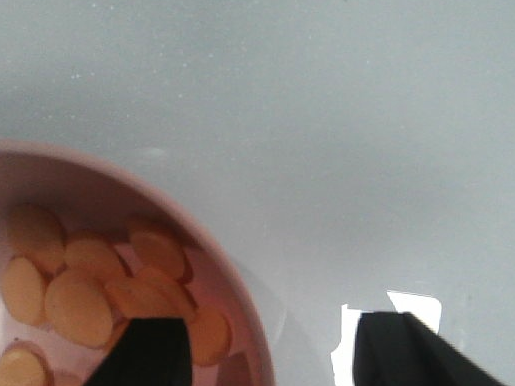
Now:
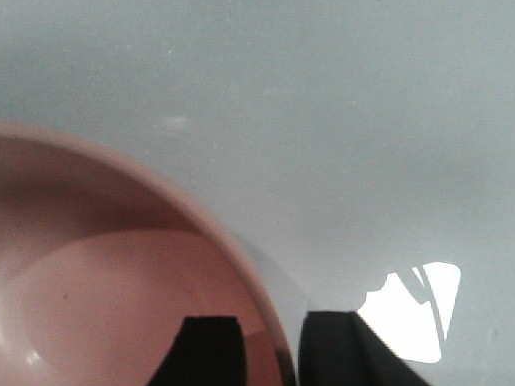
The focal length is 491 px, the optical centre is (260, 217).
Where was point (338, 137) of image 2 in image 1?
[315, 117]
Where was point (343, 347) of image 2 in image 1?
on the gripper
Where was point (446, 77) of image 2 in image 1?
[407, 61]
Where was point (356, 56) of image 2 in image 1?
[328, 45]
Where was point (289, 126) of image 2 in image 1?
[272, 108]
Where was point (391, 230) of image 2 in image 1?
[366, 199]
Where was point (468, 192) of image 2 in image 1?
[432, 162]
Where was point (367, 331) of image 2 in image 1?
on the gripper
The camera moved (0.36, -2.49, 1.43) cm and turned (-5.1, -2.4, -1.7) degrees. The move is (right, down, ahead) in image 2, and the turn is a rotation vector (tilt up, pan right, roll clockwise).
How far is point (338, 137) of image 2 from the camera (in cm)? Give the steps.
Match in image 1: (315, 117)
Lens distortion: small
With the camera's turn undone = (315, 117) rotated by (5.1, 2.4, 1.7) degrees = (341, 72)
Disparity in y = 72 - 137 = -65 px
Pixels from centre = 72 - 217 = -145 px
Depth = (focal length * move down - pixels from centre * move ahead) / disparity = (491 * (-2.49) - (-145) * 1.43) / (-65) = (-1222.59 - (-207.35)) / (-65) = -1015.24 / (-65) = 15.6 cm
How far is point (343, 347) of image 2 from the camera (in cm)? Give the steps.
Match in image 1: it moves with the camera, so can't triangulate
Depth ~ 9.7 cm
